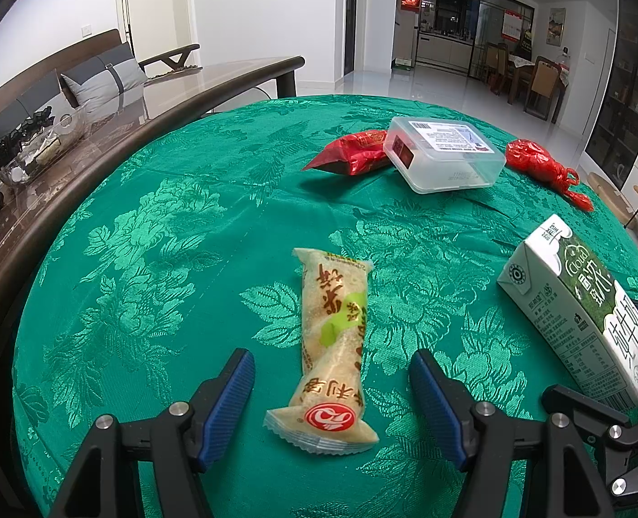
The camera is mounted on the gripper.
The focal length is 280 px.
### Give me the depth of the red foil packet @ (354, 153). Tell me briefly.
It's 0.200 metres away.

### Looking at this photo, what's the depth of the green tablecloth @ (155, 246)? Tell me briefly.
The depth is 0.174 metres.

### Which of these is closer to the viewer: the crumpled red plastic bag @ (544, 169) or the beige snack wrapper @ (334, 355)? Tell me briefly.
Closer: the beige snack wrapper

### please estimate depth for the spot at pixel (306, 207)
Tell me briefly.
Maybe 0.192 metres.

